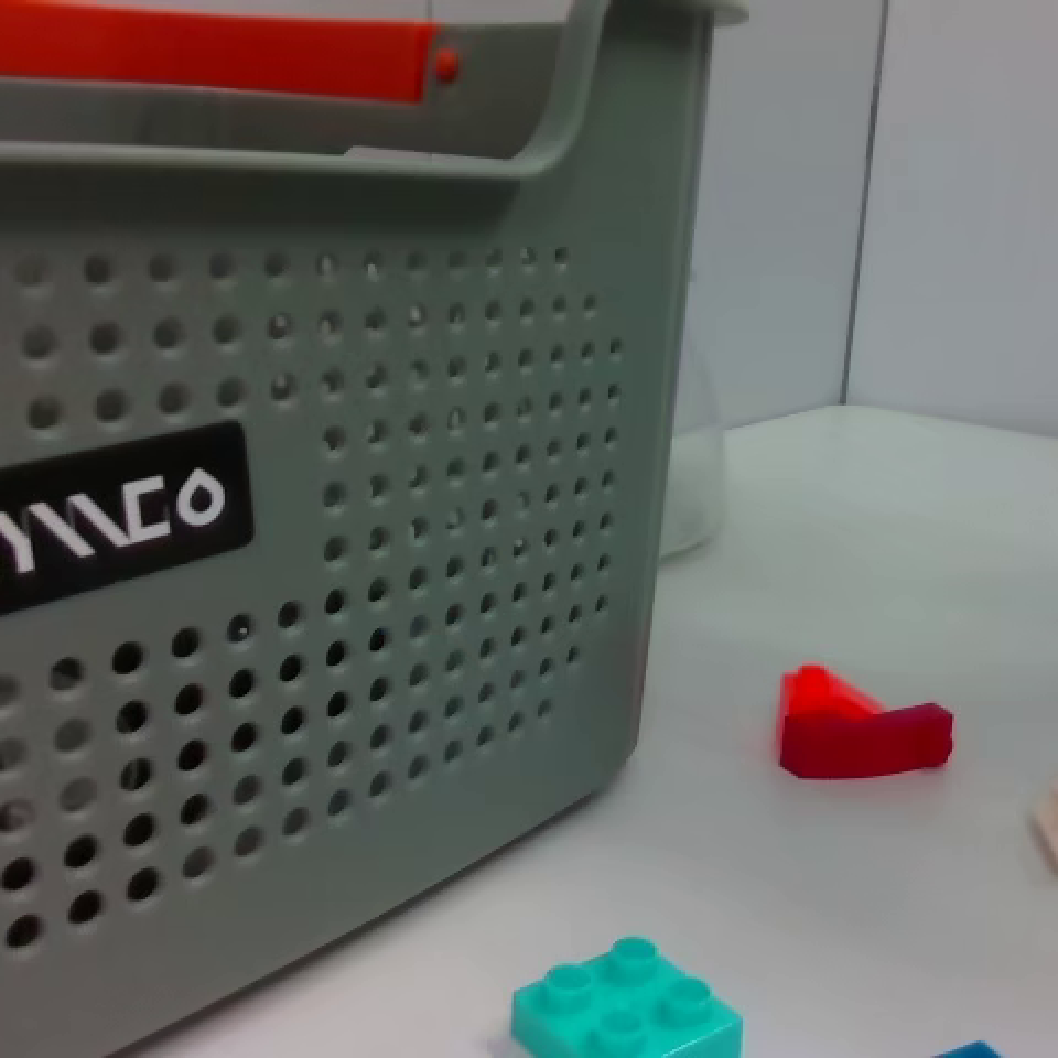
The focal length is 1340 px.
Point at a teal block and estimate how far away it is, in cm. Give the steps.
Pixel: (622, 1021)
Opposite edges: (514, 997), (717, 997)
Size in pixels = 717 - 514 = 203 px
Actual size: about 3.8 cm
Distance = focal length * actual size / size in pixels = 1340 * 3.8 / 203 = 25.1 cm
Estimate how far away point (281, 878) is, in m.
0.252
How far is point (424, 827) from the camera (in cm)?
28.2
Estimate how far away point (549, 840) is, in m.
0.327
